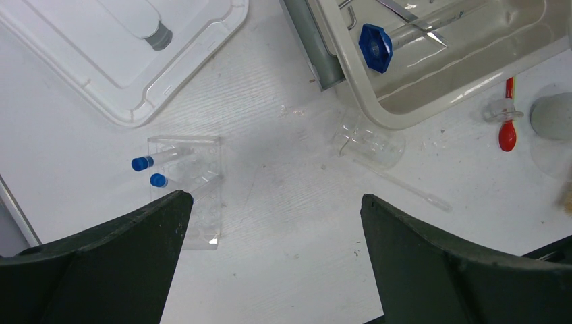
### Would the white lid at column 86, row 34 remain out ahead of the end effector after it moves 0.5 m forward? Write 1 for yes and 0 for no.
0

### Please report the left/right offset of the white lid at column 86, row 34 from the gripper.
I'd say 8.7 in left.

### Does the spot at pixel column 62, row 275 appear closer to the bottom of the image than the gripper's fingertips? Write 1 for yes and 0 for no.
1.

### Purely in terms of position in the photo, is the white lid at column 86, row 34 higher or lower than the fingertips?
The white lid at column 86, row 34 is higher in the photo.

